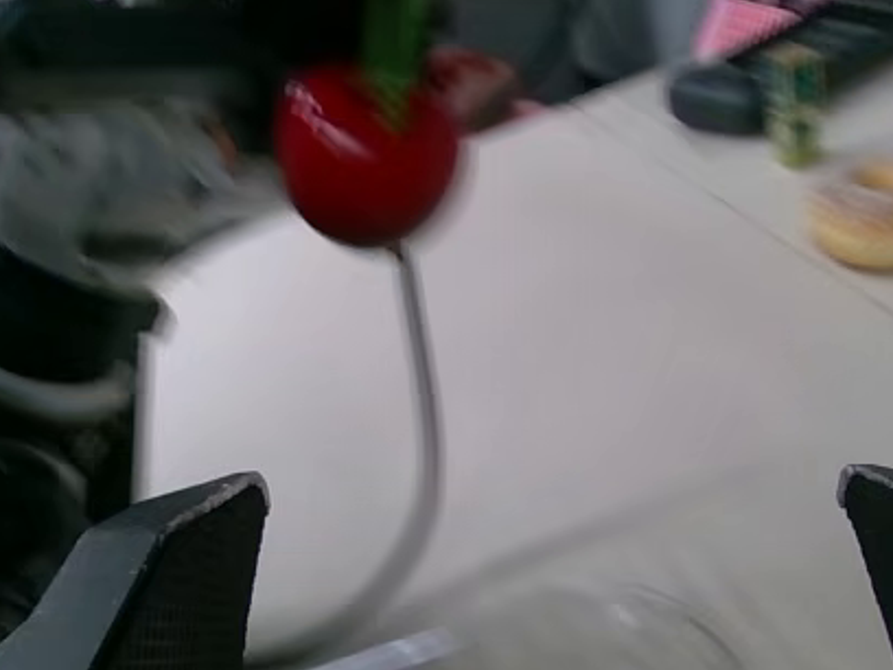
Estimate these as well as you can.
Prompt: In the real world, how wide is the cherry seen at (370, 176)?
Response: A gripper closing on the cherry seen at (370, 176) needs an opening of about 29 mm.

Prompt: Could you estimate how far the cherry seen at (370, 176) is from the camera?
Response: The distance between the lens and the cherry seen at (370, 176) is 132 mm.

